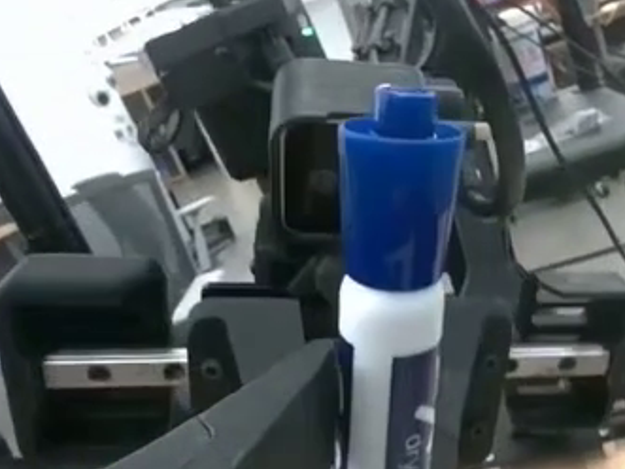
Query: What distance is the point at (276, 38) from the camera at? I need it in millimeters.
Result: The depth is 231 millimetres.
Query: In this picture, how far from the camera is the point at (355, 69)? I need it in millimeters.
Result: Maybe 190 millimetres.
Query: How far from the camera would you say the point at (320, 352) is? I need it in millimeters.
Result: I'd say 100 millimetres.
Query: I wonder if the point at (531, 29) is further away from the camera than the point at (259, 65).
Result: Yes.
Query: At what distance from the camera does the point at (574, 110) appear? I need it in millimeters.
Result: The depth is 1129 millimetres.
